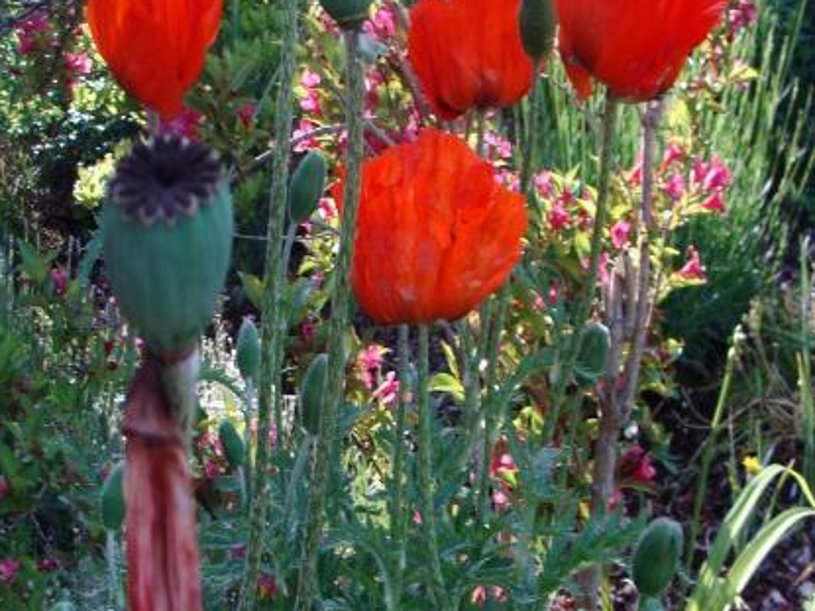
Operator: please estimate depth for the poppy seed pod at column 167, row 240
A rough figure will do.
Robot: 46 cm
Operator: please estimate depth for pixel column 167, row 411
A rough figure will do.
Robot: 47 cm
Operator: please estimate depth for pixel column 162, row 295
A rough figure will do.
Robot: 46 cm
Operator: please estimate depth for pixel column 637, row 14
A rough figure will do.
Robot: 85 cm
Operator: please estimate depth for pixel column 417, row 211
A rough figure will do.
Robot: 80 cm
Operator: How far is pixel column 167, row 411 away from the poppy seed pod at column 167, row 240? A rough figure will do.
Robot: 3 cm
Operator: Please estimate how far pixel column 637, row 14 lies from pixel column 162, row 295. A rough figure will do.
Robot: 42 cm
